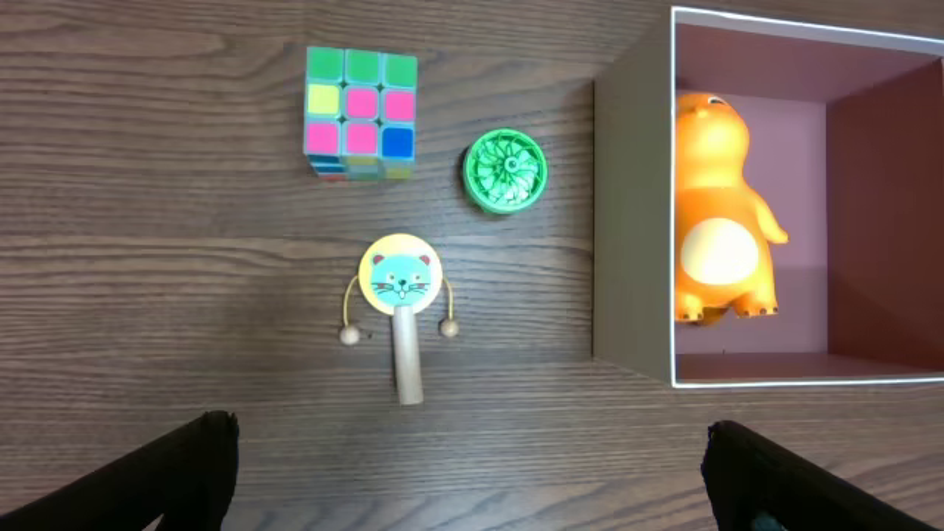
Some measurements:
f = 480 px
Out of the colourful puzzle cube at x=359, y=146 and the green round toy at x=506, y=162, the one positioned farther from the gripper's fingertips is the green round toy.
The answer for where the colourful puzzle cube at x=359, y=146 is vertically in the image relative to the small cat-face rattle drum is up.
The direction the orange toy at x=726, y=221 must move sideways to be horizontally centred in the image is left.
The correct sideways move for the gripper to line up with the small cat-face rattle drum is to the left.
